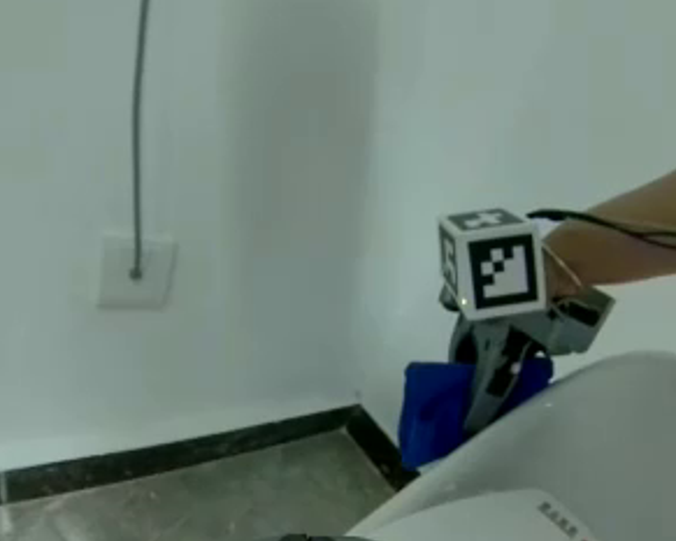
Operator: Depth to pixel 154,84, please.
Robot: The depth is 31.8 cm.
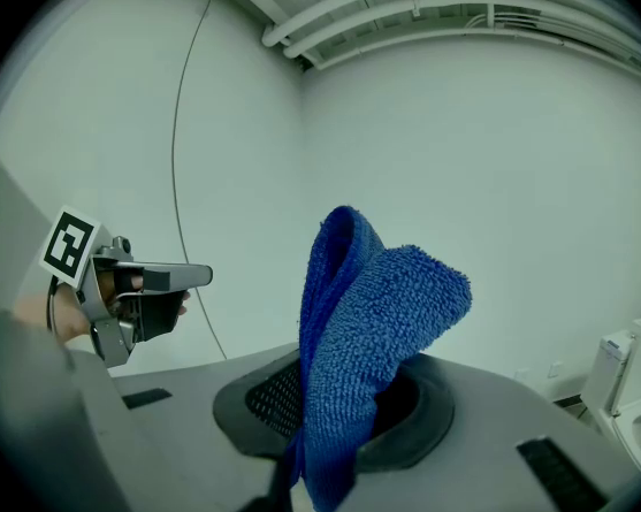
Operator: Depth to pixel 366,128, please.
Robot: The depth is 88.3 cm.
